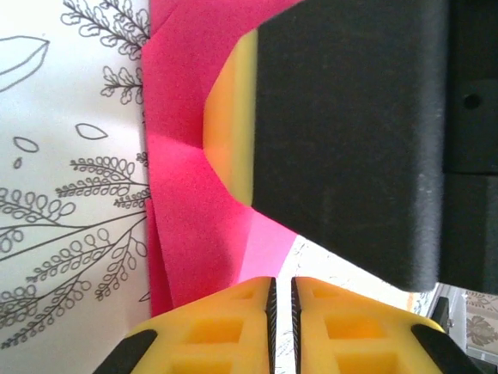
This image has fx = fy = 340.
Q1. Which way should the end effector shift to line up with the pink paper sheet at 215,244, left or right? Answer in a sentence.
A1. From the hand's current position, the pink paper sheet at 215,244 is to the left.

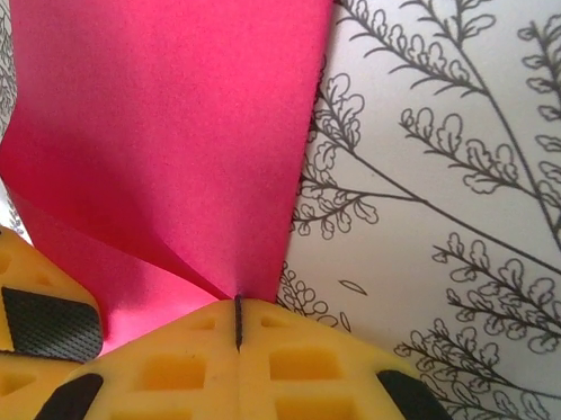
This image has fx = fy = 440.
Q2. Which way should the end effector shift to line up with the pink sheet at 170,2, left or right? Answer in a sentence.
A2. From the hand's current position, the pink sheet at 170,2 is to the left.

